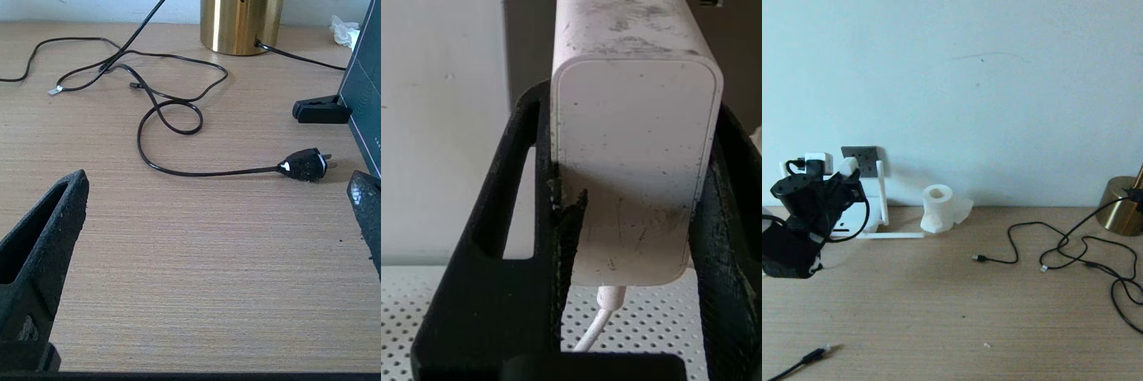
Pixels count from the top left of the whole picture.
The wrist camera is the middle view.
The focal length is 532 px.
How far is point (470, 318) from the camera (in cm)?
7.0
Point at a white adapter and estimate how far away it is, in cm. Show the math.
Pixel: (632, 117)
Endpoints: (550, 124), (713, 129)
Apparent size = √((713 - 550)² + (129 - 124)²) = 163 px
Actual size ≈ 3.0 cm
Depth = focal length · actual size / apparent size = 532 · 3.0 / 163 = 9.8 cm
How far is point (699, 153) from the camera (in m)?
0.099
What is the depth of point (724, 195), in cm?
9.1
